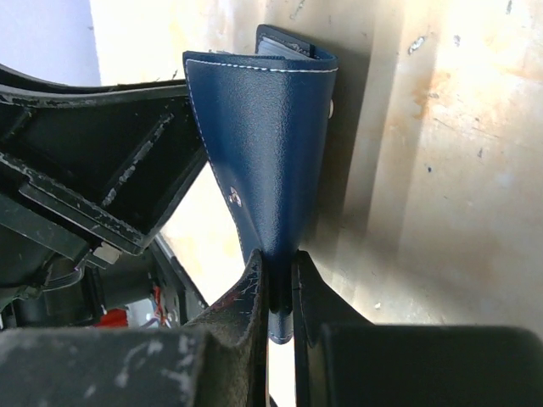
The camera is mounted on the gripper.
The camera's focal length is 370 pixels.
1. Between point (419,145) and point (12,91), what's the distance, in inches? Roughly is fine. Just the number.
5
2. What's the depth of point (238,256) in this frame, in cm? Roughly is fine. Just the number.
24
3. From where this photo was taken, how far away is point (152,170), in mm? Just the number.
162
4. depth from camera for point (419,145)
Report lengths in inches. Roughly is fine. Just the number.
4
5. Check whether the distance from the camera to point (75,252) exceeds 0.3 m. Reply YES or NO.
NO
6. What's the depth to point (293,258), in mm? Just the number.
131
